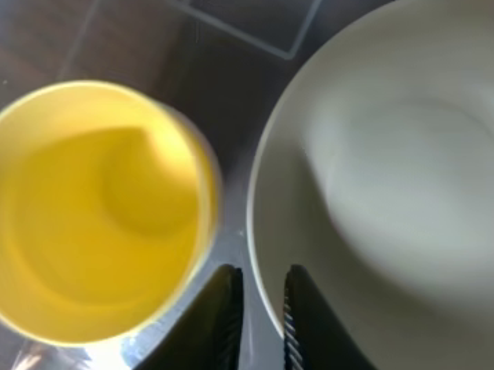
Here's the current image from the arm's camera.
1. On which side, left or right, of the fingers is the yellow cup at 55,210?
Left for the yellow cup at 55,210.
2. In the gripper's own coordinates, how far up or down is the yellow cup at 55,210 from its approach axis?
Move the gripper 2.9 cm down.
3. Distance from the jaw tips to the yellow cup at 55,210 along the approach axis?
Around 7.7 cm forward.
